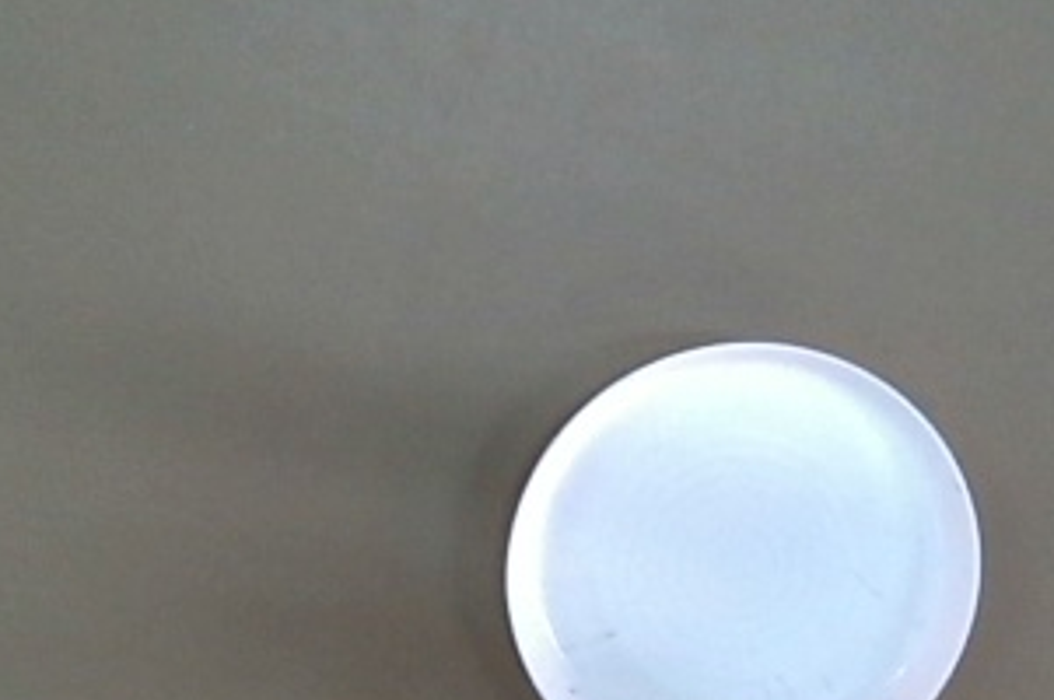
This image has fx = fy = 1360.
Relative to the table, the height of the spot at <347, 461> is 0 millimetres.
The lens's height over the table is 527 millimetres.
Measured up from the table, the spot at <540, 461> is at 19 millimetres.
